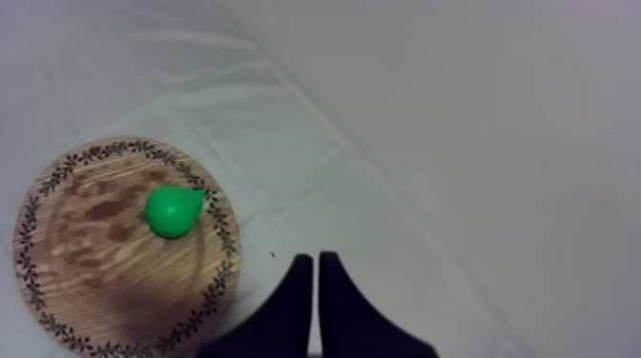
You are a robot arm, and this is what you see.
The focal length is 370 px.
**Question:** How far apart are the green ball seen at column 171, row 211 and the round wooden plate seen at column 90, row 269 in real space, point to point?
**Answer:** approx. 13.3 centimeters

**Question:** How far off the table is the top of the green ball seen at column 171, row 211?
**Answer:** approx. 5.6 centimeters

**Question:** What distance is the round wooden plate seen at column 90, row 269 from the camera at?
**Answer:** approx. 37.1 centimeters

